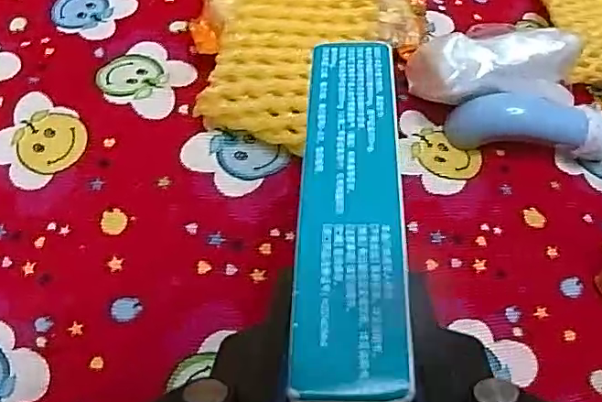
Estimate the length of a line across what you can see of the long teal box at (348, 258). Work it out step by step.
True size ≈ 1.9 cm
Endpoints: (294, 253), (407, 264)
Size in the image = √((407 − 294)² + (264 − 253)²) = 114 px
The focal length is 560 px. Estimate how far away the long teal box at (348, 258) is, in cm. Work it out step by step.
Depth = focal length × true size ÷ size in the image = 560 × 1.9 ÷ 114 = 9.3 cm
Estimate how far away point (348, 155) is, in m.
0.11
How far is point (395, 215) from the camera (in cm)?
10.1
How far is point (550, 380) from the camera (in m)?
0.16
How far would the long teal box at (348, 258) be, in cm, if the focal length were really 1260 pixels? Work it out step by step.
Depth = focal length × true size ÷ size in the image = 1260 × 1.9 ÷ 114 = 21.0 cm
